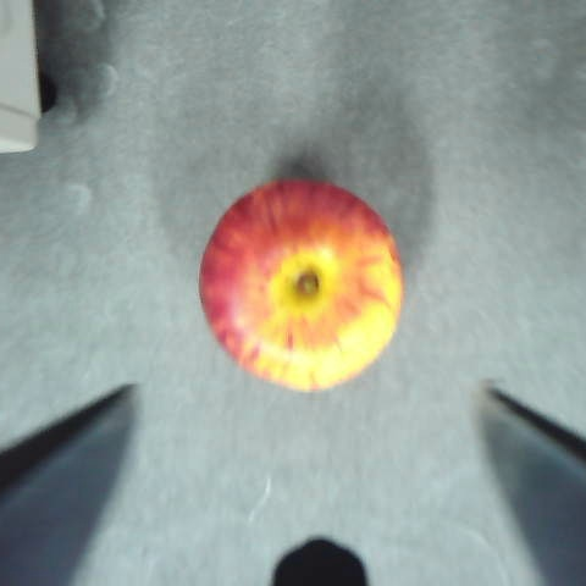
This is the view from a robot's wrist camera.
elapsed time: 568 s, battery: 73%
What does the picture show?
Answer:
A red and yellow apple sits on a gray surface, seen from above between the dark tips of a gripper.
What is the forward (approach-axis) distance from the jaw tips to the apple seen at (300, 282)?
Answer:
5.7 cm
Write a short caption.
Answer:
A red and yellow apple waits in front of an open gripper.
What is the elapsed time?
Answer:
The elapsed time is 568 s.
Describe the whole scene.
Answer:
A red and yellow apple rests near the middle of a gray surface, with soft shadows around it. Two dark gripper fingers reach in from the lower corners, and a rounded black shape shows at the bottom edge. Part of a whitish object is visible in the top left corner.
